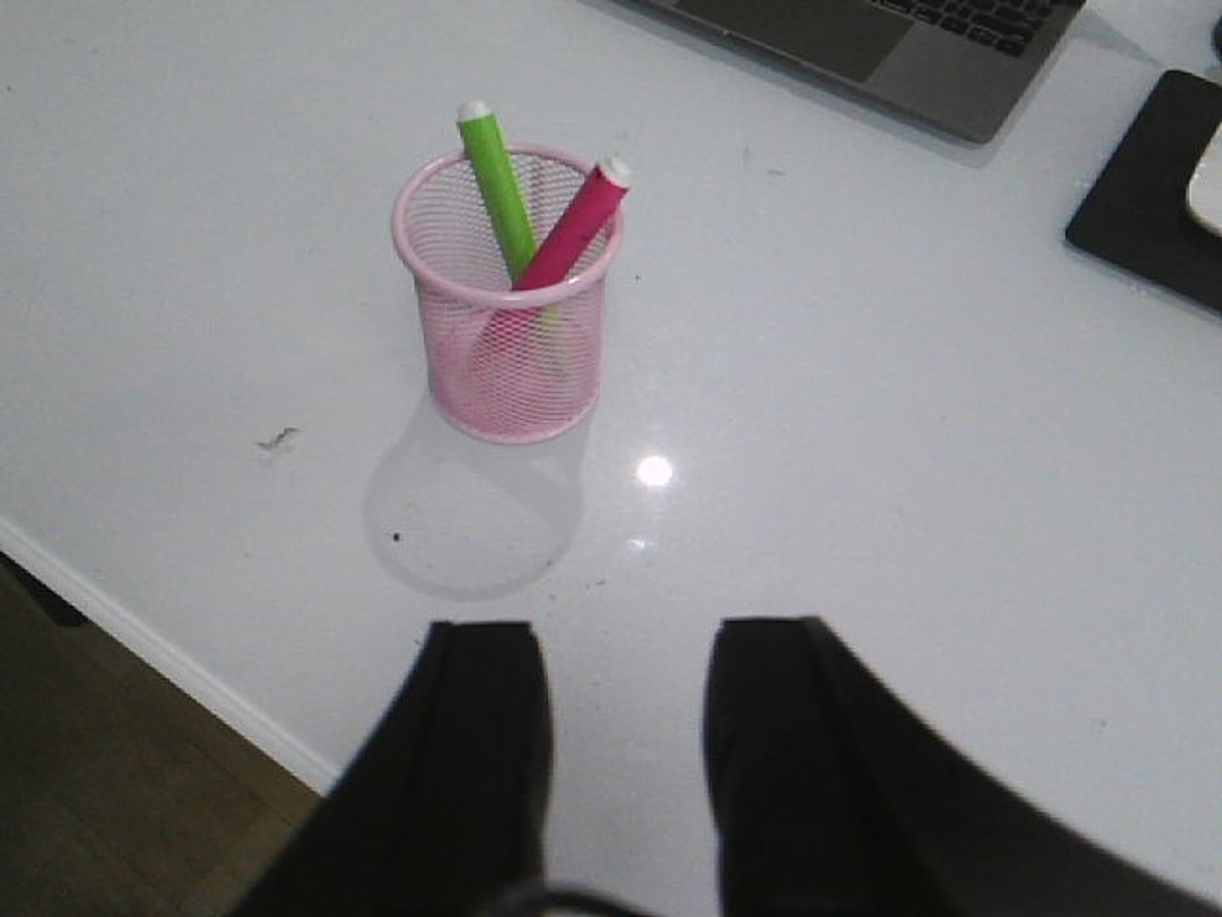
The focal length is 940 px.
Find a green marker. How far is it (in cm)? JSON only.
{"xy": [478, 123], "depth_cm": 36.1}
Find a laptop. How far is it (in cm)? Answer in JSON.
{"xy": [948, 62], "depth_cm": 58.9}
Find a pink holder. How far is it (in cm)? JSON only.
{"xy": [516, 358], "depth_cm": 37.5}
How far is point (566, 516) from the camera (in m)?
0.403
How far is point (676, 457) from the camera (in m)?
0.423
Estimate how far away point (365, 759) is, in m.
0.090
